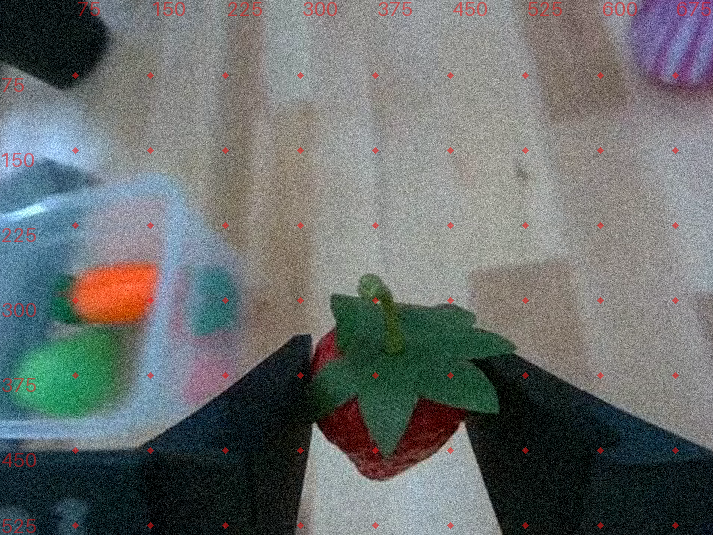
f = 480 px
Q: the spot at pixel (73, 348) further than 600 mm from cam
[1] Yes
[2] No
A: [2]
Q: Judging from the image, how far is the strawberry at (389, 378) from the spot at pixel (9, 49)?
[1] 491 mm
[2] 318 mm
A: [1]
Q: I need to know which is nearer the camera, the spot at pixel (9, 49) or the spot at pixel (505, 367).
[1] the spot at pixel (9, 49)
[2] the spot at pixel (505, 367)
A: [2]
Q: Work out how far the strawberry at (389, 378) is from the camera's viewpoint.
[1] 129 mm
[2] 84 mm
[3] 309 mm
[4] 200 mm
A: [2]
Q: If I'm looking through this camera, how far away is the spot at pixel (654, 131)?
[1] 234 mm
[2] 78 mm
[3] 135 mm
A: [1]
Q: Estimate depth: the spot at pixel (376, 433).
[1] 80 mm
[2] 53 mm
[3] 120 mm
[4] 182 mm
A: [1]
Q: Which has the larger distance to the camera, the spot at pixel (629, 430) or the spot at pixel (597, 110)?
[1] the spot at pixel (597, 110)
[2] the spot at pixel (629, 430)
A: [1]
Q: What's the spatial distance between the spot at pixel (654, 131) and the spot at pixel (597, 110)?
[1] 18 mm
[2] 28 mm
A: [2]
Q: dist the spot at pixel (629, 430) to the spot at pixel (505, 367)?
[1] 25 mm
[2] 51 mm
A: [1]
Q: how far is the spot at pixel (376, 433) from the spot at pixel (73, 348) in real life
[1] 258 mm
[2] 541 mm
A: [1]
